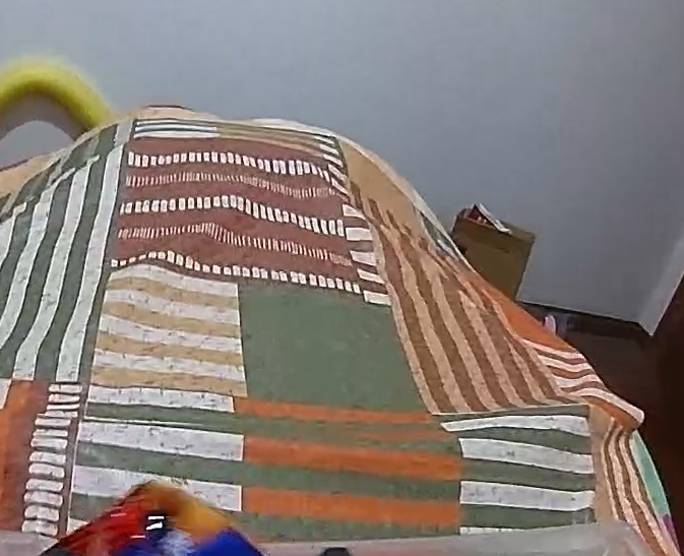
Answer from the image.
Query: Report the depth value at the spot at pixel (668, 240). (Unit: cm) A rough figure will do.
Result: 210 cm
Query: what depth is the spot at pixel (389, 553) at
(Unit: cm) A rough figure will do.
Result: 19 cm
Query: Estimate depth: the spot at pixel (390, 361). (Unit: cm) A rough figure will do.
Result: 40 cm
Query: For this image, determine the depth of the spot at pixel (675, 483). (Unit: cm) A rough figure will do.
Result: 163 cm
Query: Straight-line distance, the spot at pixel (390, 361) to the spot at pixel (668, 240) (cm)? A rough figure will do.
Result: 210 cm
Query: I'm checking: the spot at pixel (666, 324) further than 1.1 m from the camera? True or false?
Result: true
